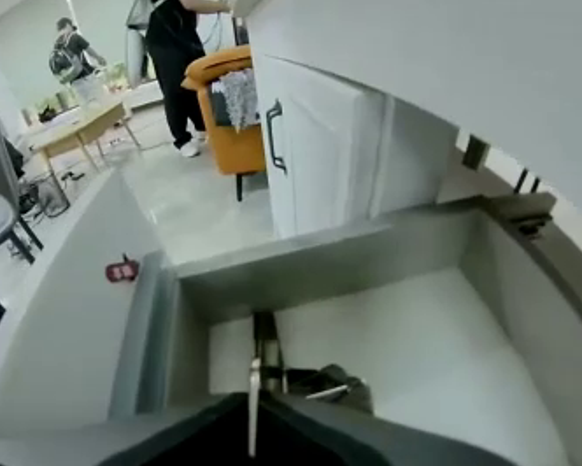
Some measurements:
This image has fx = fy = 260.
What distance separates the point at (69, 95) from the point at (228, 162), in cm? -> About 370.5 cm apart.
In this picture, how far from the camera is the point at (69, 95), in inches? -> 110.1 in from the camera.
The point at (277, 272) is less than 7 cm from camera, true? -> No.
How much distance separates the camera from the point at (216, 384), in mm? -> It's roughly 142 mm from the lens.
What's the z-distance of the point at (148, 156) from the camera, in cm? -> Maybe 193.7 cm.
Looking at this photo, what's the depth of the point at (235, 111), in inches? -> The point at (235, 111) sits about 36.3 in away.
